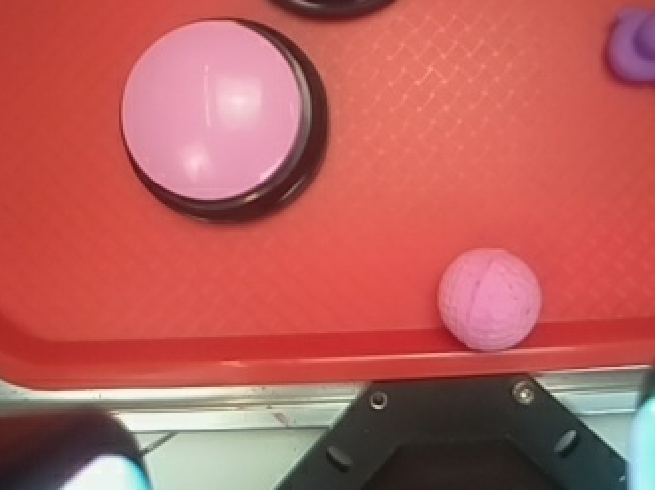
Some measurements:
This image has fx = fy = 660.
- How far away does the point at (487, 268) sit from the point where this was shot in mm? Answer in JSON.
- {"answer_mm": 246}
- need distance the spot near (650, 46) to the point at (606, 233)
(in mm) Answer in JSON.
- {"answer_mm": 80}
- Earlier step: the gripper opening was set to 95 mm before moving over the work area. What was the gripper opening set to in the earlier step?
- 95 mm
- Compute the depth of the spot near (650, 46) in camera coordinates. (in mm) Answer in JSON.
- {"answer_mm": 250}
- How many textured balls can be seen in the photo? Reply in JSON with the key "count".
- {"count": 1}
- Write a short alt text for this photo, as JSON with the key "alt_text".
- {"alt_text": "View from above of a round button with a black base and a small ball on a tray, with parts of a gripper at the bottom edge."}
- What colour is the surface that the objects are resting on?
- The surface is red.
